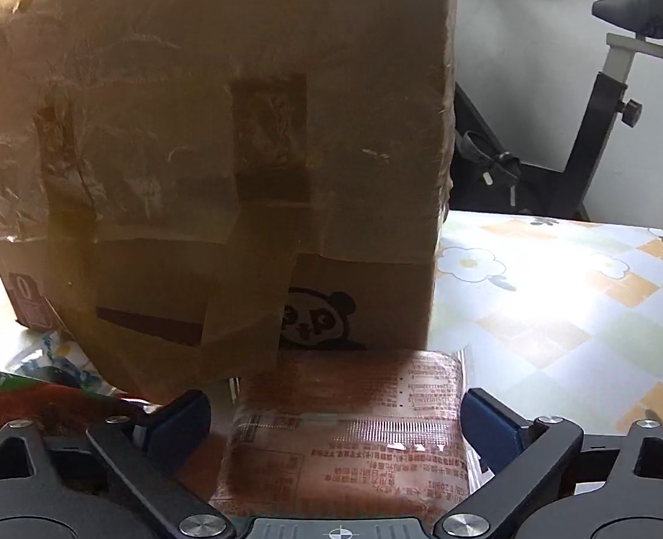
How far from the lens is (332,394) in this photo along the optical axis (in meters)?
0.166

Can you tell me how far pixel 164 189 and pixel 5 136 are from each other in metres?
0.112

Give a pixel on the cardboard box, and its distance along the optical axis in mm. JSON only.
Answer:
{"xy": [212, 141], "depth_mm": 160}

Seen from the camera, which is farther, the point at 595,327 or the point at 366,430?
the point at 595,327

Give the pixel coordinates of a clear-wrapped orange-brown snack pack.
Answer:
(356, 423)

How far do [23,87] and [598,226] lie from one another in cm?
48.1

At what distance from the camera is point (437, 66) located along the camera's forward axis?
13.3 cm

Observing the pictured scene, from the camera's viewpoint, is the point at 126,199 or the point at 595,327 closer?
the point at 126,199

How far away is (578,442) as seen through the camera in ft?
0.251

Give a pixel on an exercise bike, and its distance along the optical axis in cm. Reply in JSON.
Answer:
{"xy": [614, 111], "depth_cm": 68.7}

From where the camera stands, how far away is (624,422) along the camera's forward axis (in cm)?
18.5

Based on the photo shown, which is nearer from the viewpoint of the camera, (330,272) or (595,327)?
(330,272)

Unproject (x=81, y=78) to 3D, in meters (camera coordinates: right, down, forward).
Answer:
(-0.106, -0.082, 0.157)

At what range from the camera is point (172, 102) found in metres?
0.156

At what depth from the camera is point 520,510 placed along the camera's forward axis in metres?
0.060

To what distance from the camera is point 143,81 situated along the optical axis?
0.153 meters

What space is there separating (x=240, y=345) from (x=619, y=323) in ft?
0.810

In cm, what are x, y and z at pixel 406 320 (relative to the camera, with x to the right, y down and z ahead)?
(3.1, 2.1, 18.5)

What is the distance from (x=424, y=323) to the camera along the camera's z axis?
18.5cm

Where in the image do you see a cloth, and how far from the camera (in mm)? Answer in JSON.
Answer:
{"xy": [626, 303], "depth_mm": 274}

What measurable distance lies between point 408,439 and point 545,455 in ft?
0.253
